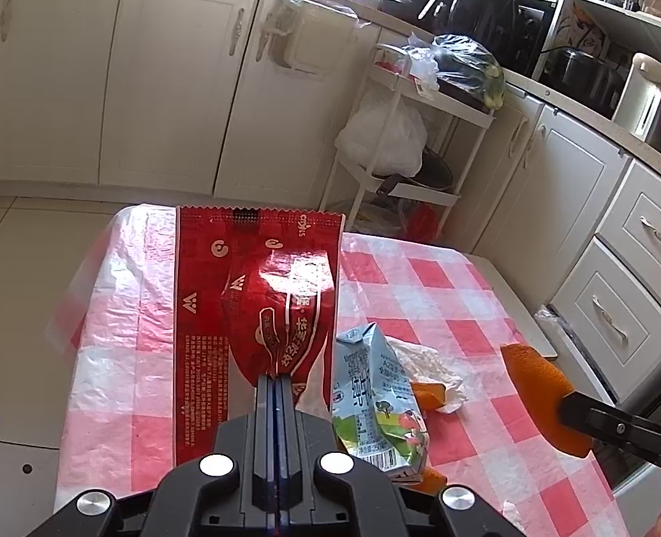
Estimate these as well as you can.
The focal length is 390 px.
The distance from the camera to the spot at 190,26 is 86.5 cm.
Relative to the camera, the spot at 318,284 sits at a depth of 13.4 cm.
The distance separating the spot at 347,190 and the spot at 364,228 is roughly 14.2 cm.
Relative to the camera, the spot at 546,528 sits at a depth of 25.1 cm.
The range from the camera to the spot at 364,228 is 124.9 cm.
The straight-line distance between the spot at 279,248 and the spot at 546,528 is 33.5 cm.
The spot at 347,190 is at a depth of 127.7 cm.
